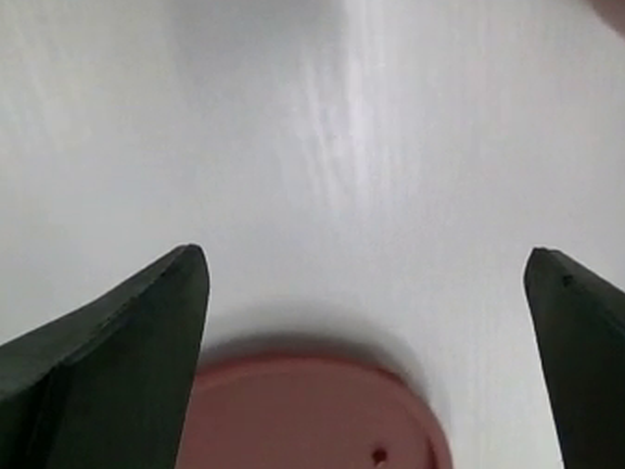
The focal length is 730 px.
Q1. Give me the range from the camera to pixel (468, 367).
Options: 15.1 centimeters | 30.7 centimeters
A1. 30.7 centimeters

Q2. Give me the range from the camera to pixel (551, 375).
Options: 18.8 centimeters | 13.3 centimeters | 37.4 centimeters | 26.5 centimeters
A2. 13.3 centimeters

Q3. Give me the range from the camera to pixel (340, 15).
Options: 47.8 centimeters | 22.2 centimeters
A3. 22.2 centimeters

